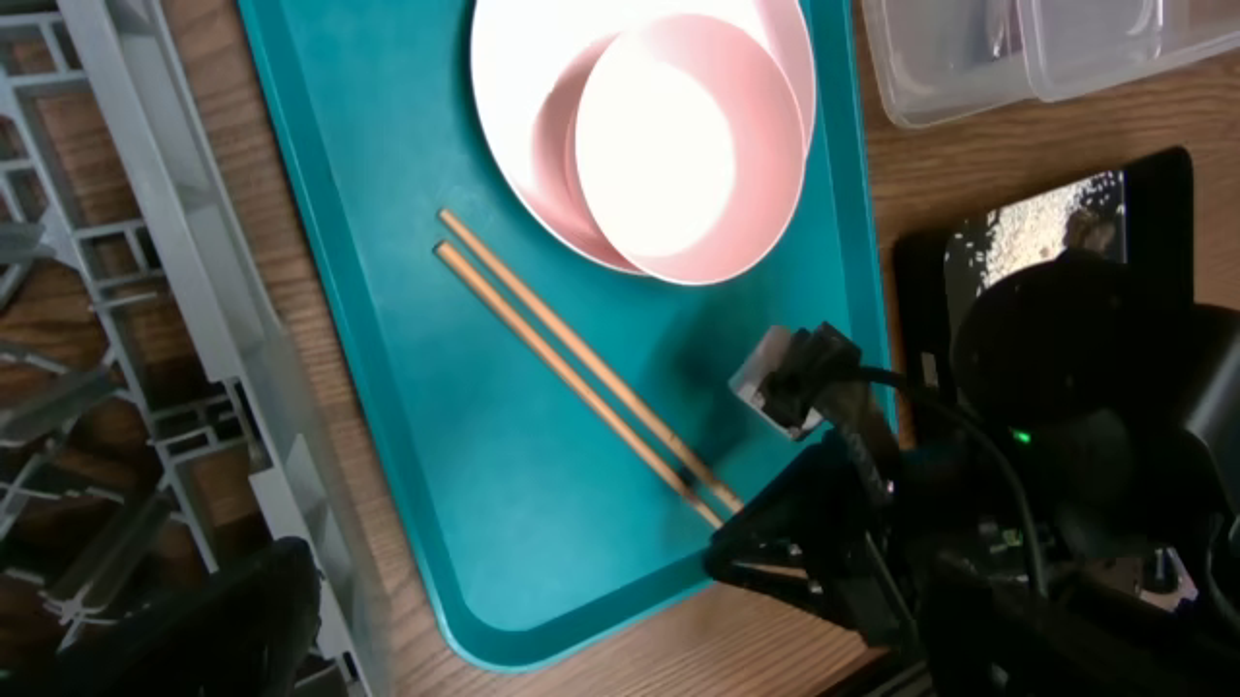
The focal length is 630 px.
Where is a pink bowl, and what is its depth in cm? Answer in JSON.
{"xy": [690, 146], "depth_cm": 33.1}
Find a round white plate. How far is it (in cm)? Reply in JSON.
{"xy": [539, 39], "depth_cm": 28.8}
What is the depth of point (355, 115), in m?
0.269
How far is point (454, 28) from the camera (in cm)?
28.1
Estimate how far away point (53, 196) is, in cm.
22.1
